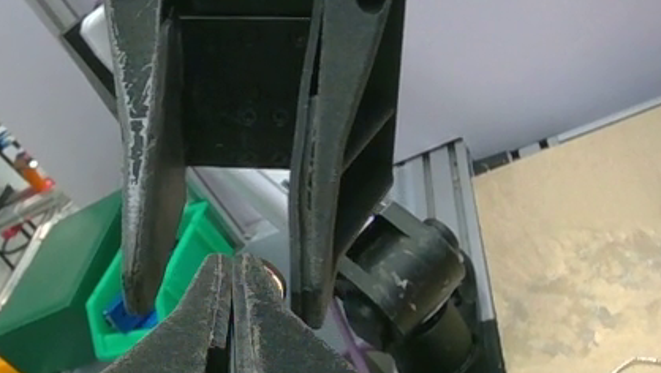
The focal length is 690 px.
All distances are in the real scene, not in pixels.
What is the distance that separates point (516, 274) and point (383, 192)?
17.00 inches

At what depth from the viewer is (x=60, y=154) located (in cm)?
99.6

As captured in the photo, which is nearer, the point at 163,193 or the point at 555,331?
the point at 163,193

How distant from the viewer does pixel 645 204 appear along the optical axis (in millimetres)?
596

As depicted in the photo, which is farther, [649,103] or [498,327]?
[649,103]

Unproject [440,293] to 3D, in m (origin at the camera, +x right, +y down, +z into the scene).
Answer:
(0.072, 0.072, 0.478)

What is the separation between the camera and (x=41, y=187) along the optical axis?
1.526 meters

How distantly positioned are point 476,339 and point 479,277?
3.26 inches

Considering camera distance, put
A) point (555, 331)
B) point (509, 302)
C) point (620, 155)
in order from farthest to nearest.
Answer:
1. point (620, 155)
2. point (509, 302)
3. point (555, 331)

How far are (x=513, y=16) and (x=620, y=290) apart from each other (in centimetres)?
29.1

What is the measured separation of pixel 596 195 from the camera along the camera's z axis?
63.3 centimetres

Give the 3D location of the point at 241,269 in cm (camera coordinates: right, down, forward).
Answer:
(-1.7, 1.6, 12.9)

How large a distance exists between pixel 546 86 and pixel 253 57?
0.598 m

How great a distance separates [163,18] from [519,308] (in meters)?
0.471

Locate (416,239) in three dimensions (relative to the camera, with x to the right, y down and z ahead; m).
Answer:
(0.056, 0.036, 0.479)

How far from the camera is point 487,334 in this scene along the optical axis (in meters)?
0.569

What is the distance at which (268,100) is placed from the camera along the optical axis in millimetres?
208

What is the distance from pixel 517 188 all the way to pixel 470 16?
175mm

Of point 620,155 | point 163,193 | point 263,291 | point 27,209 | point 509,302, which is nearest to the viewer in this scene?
point 263,291

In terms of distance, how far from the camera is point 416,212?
2.407 ft

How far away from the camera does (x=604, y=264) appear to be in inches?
22.45

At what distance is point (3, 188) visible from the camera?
5.314 ft

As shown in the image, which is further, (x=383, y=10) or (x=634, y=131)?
(x=634, y=131)
